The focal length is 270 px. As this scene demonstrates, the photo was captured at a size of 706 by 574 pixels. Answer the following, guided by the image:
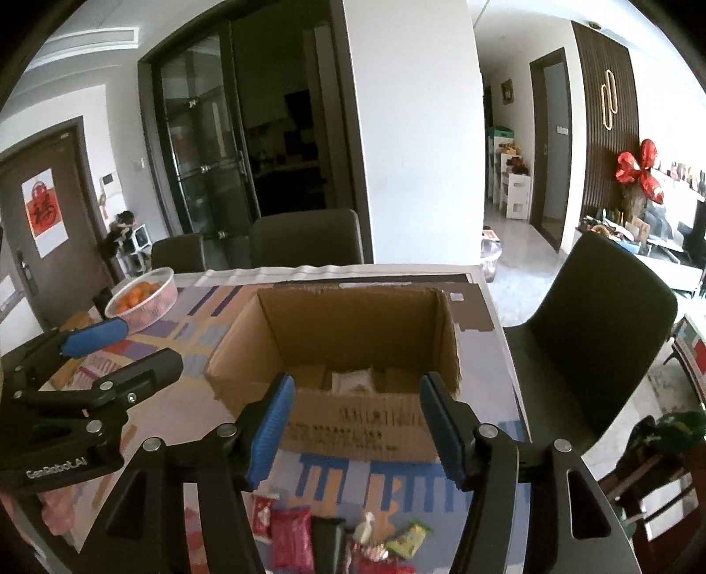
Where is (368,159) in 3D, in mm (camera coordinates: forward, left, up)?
(1197, -56, 706)

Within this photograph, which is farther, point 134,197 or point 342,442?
point 134,197

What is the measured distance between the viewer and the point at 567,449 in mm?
56

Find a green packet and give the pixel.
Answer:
(407, 538)

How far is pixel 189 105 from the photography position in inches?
47.24

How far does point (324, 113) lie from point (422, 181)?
0.717 m

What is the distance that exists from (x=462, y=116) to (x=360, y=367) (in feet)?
4.044

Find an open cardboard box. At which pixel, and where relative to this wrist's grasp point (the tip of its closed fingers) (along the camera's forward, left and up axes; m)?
(362,424), offset (0.088, -0.003, -0.066)

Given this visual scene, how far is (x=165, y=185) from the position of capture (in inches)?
60.03

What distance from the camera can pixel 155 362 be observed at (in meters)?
0.103

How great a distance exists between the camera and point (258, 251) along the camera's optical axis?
84.4 cm

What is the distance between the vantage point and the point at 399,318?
325mm

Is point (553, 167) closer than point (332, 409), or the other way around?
point (332, 409)

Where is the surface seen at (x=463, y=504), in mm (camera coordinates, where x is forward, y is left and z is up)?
(220, -116, -218)

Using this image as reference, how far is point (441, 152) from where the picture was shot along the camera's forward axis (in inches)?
43.66

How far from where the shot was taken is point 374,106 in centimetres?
103.3

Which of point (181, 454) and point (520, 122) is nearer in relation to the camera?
point (181, 454)

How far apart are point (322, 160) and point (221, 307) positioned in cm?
124.3

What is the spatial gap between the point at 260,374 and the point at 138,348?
44.5cm

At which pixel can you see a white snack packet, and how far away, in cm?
(353,382), 34.9 cm
